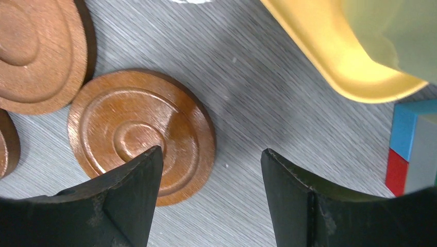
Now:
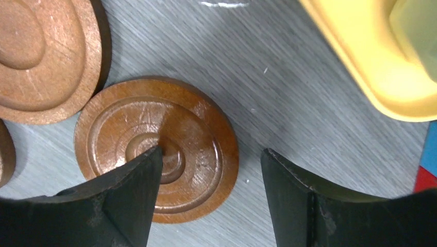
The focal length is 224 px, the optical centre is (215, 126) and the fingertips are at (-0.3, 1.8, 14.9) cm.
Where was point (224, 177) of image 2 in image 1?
[202, 160]
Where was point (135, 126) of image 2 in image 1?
[120, 114]
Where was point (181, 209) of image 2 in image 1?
[165, 192]
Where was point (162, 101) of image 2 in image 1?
[142, 91]
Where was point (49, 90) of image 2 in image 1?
[44, 83]
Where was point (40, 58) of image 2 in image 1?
[36, 55]
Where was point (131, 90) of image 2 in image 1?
[114, 81]
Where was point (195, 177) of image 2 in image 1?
[176, 160]
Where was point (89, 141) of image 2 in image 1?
[80, 129]
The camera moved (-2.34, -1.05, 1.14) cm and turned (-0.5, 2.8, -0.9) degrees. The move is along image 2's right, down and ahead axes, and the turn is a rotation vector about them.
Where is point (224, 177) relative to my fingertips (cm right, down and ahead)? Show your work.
Same point in image 1: (202, 160)
Lens distortion: small
Without the rotation = (202, 160) rotated by (0.5, -2.8, 0.9) degrees = (190, 158)
Shift in x = 190 - 224 = -34 px
Pixels from centre = 190 - 215 = -25 px
Depth = (focal length * move right - pixels from centre * move ahead) / shift = (224 * (-2.34) - (-25) * 1.14) / (-34) = (-524.16 - (-28.5)) / (-34) = -495.66 / (-34) = 14.6 cm
Right of the camera = (x - centre x) * depth / focal length = (224 - 215) * 14.6 / 224 = 0.6 cm
Down from the camera = (y - centre y) * depth / focal length = (177 - 126) * 14.6 / 224 = 3.3 cm
From the fingertips = (right, down, depth) - fingertips = (0.6, 3.3, 14.6) - (-0.3, 1.8, 14.9) = (0.9, 1.5, -0.3) cm
Between the fingers? yes
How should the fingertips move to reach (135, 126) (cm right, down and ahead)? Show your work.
Same point in image 1: (120, 114)
Lens distortion: small
Without the rotation = (120, 114) rotated by (0.5, -2.8, 0.9) degrees = (107, 110)
Shift in x = 107 - 135 = -28 px
Pixels from centre = 107 - 215 = -108 px
Depth = (focal length * move right - pixels from centre * move ahead) / shift = (224 * (-2.34) - (-108) * 1.14) / (-28) = (-524.16 - (-123.12)) / (-28) = -401.04 / (-28) = 14.3 cm
Right of the camera = (x - centre x) * depth / focal length = (135 - 215) * 14.3 / 224 = -5.1 cm
Down from the camera = (y - centre y) * depth / focal length = (126 - 126) * 14.3 / 224 = 0.0 cm
From the fingertips = (right, down, depth) - fingertips = (-5.1, 0.0, 14.3) - (-0.3, 1.8, 14.9) = (-4.8, -1.8, -0.6) cm
Between the fingers? maybe
